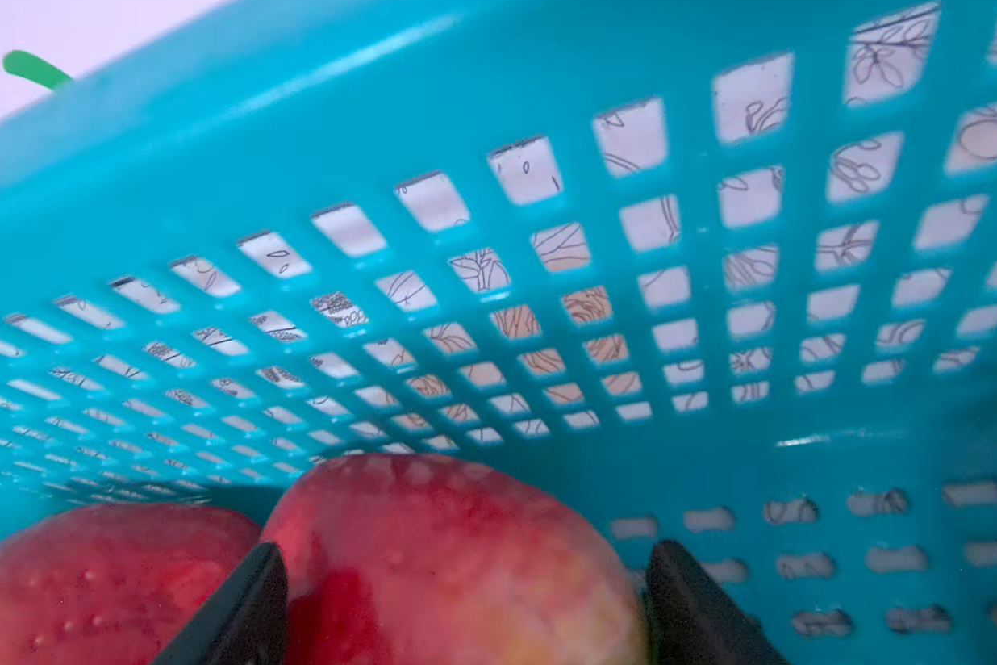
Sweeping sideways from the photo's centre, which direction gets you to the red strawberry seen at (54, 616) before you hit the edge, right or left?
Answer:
left
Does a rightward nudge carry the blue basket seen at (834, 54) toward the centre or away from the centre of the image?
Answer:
away from the centre
